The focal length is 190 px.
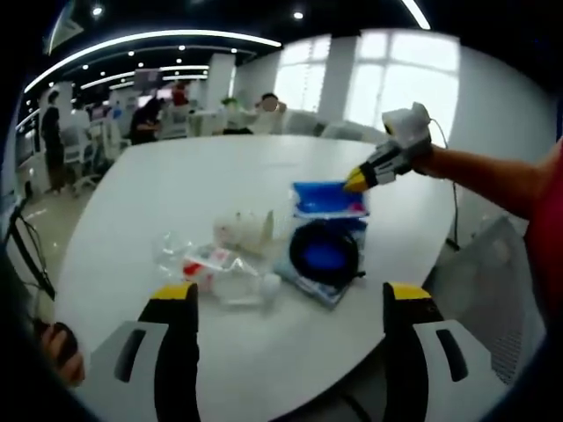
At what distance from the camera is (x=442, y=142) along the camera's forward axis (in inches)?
63.29

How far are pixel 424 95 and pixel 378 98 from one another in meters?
0.730

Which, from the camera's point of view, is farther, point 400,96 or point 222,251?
point 400,96

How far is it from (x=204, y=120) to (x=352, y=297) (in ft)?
10.563

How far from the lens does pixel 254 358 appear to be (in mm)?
146

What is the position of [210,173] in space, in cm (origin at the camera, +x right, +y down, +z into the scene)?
(-23.8, -10.0, 52.7)

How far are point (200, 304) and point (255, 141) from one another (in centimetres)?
95.4

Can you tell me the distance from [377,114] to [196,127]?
2.900 m

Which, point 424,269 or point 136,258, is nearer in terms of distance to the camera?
point 136,258

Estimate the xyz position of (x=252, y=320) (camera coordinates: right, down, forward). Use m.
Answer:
(-0.043, 0.134, 0.188)

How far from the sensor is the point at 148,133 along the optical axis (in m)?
1.764

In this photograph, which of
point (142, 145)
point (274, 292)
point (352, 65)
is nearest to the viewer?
point (274, 292)

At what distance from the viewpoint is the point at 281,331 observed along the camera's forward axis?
18.1 centimetres

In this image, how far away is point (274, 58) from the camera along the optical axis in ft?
12.316

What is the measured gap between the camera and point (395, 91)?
76.30 inches

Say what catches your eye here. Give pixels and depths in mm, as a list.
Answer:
- white table (176,185): 437 mm
- plastic bottle (215,263): 195 mm

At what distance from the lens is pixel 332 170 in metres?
0.712

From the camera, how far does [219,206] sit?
0.384m
